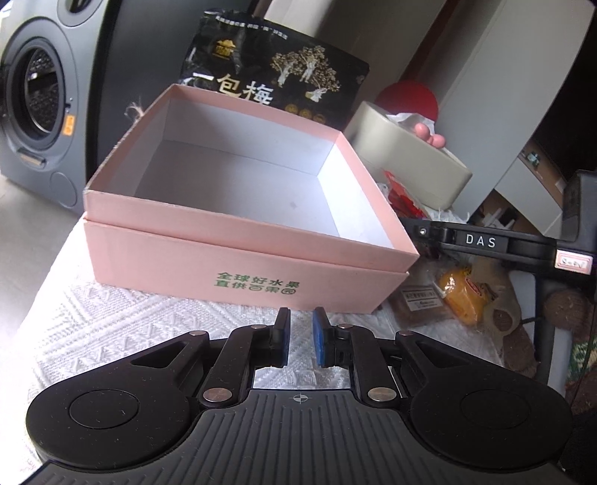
Question: How far is pixel (448, 266) from where the picture was taken, in centimetres?
Answer: 29.4 cm

Question: Between pixel (453, 87) and pixel (222, 20), which is nearer the lens?
Answer: pixel (222, 20)

Question: What's the length of the vector from pixel (448, 266) to pixel (374, 381), in centimetres?
Answer: 27.6 cm

Question: Compare pixel (512, 219) with pixel (464, 108): which one is closer to the camera?
Answer: pixel (464, 108)

Question: Taking depth into account, what's the distance between pixel (464, 108) and pixel (222, 20), in centimetres?
Answer: 94.1 cm

Question: Which object has the greater depth, pixel (99, 123) or pixel (374, 381)?
Answer: pixel (99, 123)

